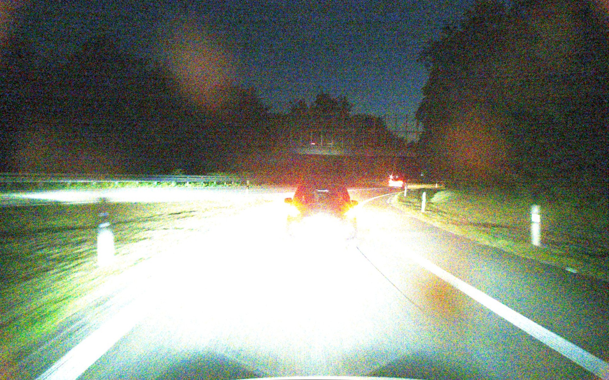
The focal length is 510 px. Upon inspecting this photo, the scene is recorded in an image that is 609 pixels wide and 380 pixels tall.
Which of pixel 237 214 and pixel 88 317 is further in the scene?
pixel 237 214

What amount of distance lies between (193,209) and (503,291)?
1630 cm

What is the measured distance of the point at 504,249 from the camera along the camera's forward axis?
13534mm

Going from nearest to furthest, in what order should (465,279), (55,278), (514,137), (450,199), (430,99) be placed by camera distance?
(55,278), (465,279), (514,137), (430,99), (450,199)

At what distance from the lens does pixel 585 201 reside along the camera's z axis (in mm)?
20762

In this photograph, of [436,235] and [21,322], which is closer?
[21,322]

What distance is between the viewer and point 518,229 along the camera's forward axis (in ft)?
60.0

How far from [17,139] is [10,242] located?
44.0m

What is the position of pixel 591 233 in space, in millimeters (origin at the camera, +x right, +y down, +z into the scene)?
(9063, 1436, 16485)

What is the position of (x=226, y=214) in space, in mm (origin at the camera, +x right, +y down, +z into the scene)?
(-3067, 985, 18990)

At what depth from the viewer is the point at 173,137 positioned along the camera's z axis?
68179 mm

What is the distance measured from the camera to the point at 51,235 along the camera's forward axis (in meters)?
12.6

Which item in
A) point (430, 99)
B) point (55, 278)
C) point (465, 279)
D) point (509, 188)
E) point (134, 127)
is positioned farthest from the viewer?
point (134, 127)

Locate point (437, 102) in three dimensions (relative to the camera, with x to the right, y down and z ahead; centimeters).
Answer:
(908, -572, 3642)

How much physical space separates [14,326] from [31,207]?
17.0 metres

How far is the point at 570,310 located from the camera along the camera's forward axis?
6779 millimetres

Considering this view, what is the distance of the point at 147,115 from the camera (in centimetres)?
6479

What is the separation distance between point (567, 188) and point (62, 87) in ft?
152

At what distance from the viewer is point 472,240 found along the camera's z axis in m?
15.8

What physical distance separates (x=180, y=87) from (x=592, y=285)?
6388 cm

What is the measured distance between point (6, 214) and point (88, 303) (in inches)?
482

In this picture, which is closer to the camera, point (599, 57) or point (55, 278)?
point (55, 278)

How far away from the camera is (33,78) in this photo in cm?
5692
